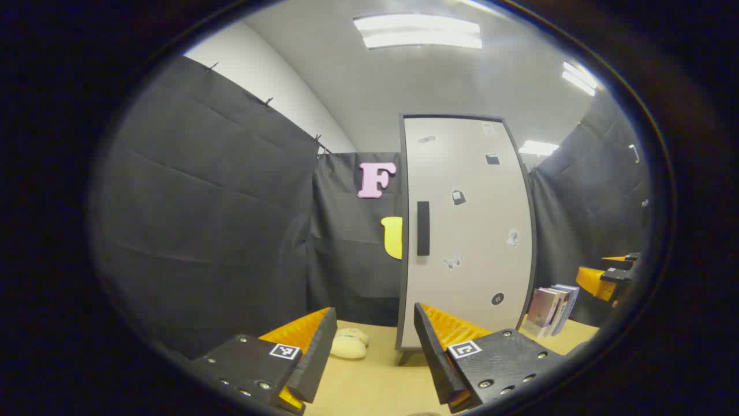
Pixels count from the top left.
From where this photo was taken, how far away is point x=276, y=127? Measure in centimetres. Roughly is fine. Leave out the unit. 108
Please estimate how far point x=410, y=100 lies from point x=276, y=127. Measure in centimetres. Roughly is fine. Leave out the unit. 208
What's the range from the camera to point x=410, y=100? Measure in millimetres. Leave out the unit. 2227
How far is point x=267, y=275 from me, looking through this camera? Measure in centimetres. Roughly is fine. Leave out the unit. 91
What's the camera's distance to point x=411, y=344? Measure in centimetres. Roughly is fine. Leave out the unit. 40
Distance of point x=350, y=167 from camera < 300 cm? Yes.
